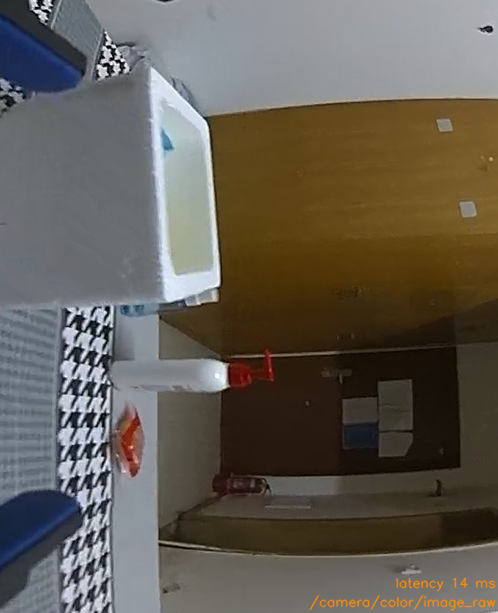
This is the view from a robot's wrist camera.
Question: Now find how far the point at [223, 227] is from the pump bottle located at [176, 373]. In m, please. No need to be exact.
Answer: 1.2 m

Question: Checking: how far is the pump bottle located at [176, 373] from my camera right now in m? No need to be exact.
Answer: 0.6 m

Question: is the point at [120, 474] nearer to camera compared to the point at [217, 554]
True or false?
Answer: true

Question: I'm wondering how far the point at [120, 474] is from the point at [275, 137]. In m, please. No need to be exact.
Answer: 1.5 m

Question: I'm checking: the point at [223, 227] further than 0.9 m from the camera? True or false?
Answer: true

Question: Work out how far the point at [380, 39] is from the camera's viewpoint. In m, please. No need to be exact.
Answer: 1.4 m

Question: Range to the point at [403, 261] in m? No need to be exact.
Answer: 1.8 m

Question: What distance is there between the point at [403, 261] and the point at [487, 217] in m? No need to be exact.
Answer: 0.4 m

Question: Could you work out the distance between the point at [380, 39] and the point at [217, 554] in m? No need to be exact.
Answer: 2.3 m

